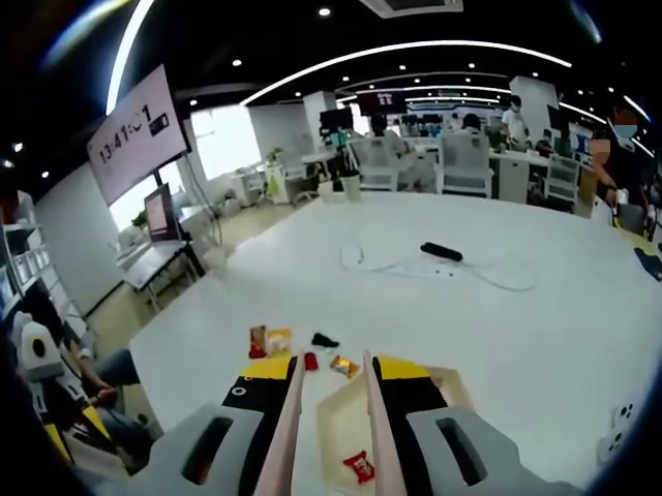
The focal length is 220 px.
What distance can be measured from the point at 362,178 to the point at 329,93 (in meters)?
4.734

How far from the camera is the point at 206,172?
3.948m

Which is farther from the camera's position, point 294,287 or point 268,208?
point 268,208

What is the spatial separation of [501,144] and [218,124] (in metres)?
5.418

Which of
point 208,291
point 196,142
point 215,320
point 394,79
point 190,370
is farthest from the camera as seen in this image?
point 394,79

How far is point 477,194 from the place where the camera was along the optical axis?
1539mm

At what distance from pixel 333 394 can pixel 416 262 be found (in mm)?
364

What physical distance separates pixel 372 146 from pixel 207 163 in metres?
3.883

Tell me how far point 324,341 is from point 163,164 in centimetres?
73.2

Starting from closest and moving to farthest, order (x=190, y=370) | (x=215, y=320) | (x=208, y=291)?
(x=190, y=370) < (x=215, y=320) < (x=208, y=291)

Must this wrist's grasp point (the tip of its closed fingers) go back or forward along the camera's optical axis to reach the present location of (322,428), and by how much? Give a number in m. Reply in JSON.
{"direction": "forward", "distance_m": 0.105}

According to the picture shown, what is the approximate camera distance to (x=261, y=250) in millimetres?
740

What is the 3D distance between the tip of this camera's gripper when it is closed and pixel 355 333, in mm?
260

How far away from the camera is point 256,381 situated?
0.071m

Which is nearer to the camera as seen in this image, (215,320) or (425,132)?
(215,320)

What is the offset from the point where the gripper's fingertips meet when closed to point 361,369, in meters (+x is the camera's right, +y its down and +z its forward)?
(0.030, 0.120, 0.180)

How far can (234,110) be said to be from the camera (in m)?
4.013

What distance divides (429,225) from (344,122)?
347.4cm

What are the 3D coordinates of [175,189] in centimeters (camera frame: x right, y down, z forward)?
(-324.8, -136.6, 344.6)

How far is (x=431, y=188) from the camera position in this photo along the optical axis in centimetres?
222.2

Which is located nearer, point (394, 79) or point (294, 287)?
point (294, 287)

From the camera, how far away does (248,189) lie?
4284 millimetres

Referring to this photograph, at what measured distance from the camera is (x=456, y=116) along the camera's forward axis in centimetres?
451.6

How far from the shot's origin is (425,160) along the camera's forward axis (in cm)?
220.0

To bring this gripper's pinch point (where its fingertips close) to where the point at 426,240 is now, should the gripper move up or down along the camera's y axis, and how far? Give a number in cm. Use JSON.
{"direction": "up", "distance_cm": 10.2}

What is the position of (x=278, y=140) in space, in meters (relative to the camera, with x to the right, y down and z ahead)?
(-1.506, -3.134, 5.158)

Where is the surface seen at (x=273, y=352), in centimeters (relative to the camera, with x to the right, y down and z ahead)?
(-10.8, 17.0, 34.9)
